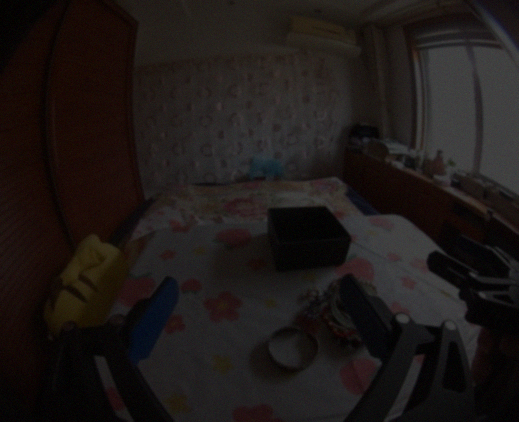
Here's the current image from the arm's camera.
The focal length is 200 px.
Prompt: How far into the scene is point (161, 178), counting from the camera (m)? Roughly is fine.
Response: roughly 2.1 meters

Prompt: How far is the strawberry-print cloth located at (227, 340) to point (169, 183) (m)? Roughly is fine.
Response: roughly 2.3 meters

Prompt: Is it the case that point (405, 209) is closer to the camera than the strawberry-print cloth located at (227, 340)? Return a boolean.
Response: false

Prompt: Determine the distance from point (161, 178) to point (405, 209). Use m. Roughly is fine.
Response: roughly 2.5 meters

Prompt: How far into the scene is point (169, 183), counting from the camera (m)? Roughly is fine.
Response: roughly 2.1 meters

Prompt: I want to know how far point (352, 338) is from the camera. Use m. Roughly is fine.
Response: roughly 0.2 meters

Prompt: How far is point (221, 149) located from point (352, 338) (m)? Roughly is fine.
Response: roughly 2.1 meters

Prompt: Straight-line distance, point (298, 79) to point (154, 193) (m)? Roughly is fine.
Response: roughly 2.1 meters

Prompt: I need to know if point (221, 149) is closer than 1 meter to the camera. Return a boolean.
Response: false

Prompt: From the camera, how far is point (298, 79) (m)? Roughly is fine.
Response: roughly 1.8 meters

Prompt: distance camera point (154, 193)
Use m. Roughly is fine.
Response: roughly 2.2 meters

